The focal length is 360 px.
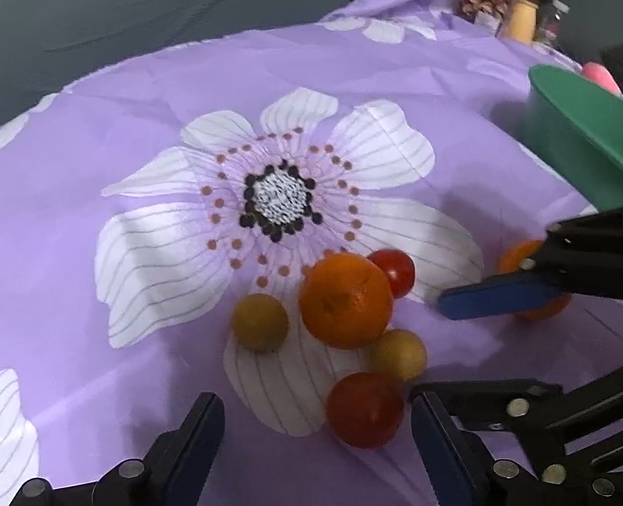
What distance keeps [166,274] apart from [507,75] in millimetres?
459

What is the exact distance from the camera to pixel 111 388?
12.8cm

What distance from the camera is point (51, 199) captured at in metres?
0.224

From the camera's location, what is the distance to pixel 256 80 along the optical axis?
12.82 inches

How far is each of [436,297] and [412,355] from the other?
2.04 inches

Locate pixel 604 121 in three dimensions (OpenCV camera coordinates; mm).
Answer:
(322, -164, 286)

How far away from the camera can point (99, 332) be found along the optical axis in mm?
148

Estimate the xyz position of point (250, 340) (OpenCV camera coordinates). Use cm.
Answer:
(-2.7, 3.8, 15.4)

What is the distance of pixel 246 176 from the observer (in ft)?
0.686

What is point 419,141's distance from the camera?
9.61 inches

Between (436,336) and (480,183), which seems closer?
(436,336)

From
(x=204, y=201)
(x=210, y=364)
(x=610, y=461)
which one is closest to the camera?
(x=610, y=461)

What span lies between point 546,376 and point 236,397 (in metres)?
0.158

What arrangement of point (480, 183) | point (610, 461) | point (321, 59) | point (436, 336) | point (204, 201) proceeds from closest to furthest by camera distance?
point (610, 461), point (436, 336), point (204, 201), point (480, 183), point (321, 59)

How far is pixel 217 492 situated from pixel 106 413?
0.060 metres

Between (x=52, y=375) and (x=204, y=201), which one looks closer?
(x=52, y=375)

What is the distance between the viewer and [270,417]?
134 mm

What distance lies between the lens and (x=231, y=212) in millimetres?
199

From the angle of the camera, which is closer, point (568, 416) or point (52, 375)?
point (568, 416)

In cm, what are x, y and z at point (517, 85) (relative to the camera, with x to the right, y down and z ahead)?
(25.9, -22.7, 37.4)

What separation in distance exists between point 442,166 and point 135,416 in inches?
9.28

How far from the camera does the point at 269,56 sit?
1.237 ft

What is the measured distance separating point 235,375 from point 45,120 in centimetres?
37.6
